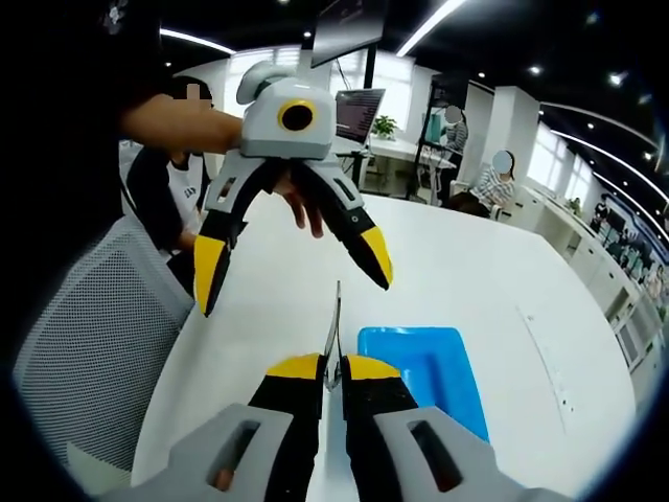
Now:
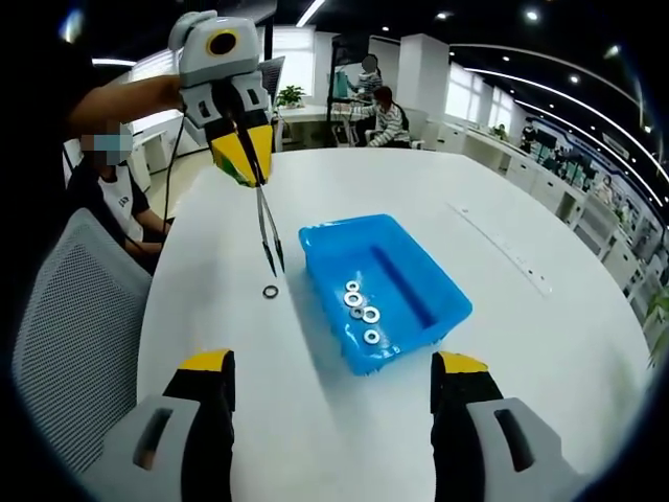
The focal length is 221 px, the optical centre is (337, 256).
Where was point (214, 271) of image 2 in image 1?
[261, 329]
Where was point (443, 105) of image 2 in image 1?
[526, 167]
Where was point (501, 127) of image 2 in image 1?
[576, 200]
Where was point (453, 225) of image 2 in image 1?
[514, 335]
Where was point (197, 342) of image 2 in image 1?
[223, 398]
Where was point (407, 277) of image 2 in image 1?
[449, 399]
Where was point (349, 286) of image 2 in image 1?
hidden
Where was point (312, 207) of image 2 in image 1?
hidden
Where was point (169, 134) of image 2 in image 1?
hidden
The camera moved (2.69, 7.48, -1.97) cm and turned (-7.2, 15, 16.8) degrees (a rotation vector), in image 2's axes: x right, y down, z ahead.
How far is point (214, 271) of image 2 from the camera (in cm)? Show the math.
In image 1: (261, 329)
Lens distortion: too large to triangulate
Estimated depth ≈ 26.0 cm
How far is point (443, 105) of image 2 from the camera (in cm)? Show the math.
In image 1: (526, 167)
Lens distortion: too large to triangulate
Estimated depth ≈ 326.9 cm
